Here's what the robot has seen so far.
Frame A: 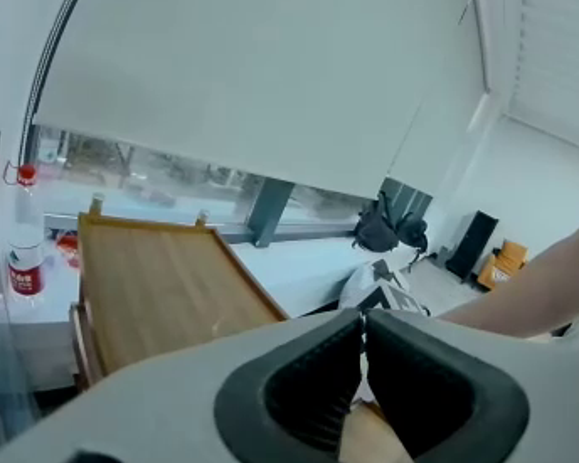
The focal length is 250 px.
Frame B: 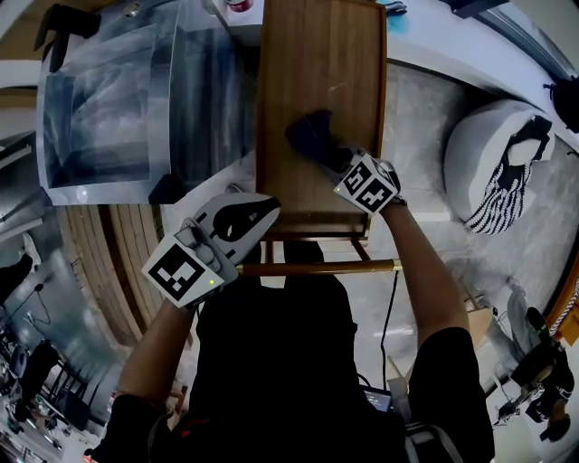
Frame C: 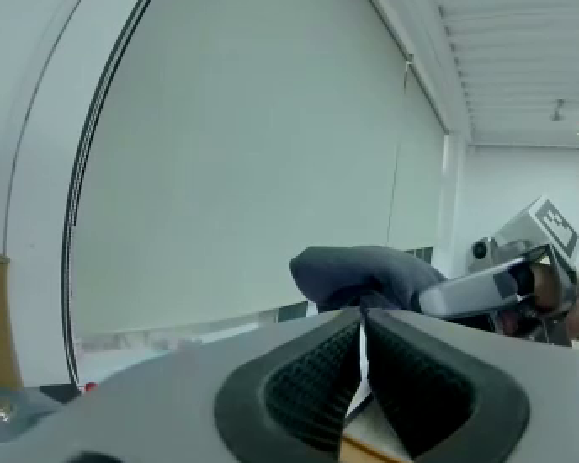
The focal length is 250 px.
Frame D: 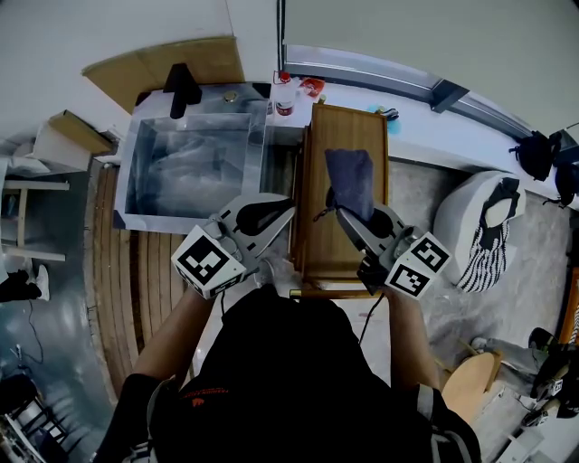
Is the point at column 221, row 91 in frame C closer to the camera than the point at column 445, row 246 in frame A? Yes
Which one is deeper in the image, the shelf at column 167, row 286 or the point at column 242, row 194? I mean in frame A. The point at column 242, row 194
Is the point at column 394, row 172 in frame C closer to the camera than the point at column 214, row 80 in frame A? No
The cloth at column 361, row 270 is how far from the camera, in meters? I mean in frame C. About 0.17 m
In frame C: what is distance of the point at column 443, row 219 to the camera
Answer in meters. About 3.14 m
